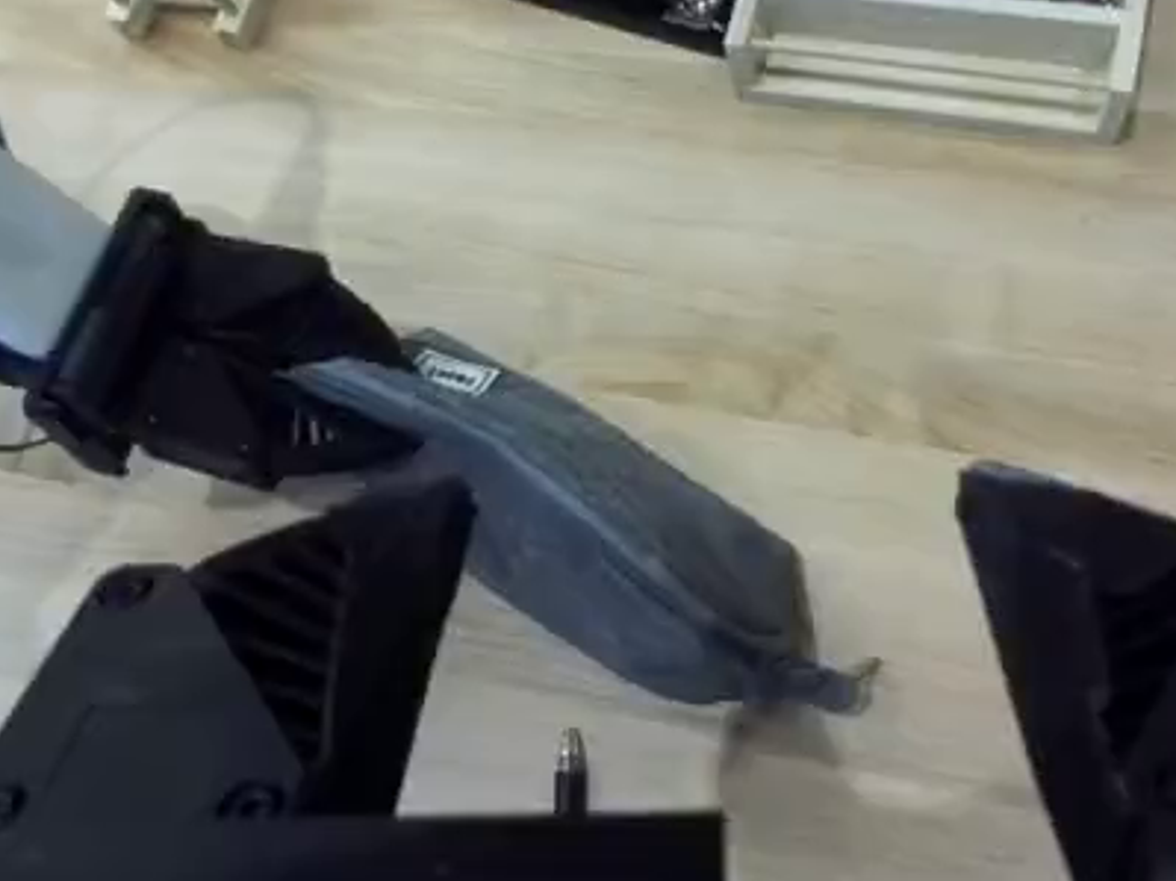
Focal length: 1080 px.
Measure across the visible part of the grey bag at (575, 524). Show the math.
Actual span: about 24.6 cm
Endpoints: (331, 363), (855, 708)
Span in the image = sqrt((855 - 331)^2 + (708 - 363)^2) = 627 px
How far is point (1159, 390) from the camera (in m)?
0.457
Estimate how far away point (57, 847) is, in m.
0.104
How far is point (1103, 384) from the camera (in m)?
0.461
